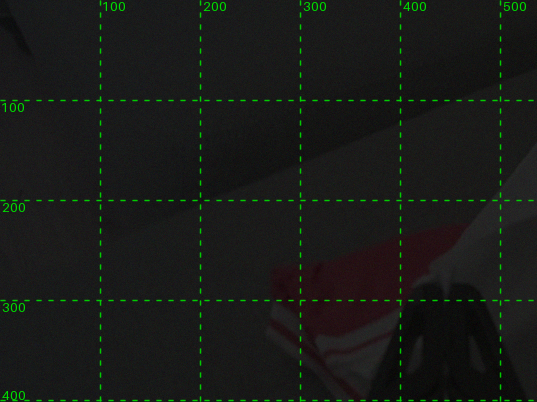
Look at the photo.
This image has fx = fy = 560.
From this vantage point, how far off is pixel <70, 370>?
269 mm.
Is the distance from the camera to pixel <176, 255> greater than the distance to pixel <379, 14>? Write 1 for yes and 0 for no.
0
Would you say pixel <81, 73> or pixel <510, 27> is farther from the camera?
Pixel <81, 73>.
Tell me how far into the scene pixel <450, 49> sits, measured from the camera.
567 mm.
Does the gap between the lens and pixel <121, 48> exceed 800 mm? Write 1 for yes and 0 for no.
0
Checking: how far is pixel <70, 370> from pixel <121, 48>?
450 mm.
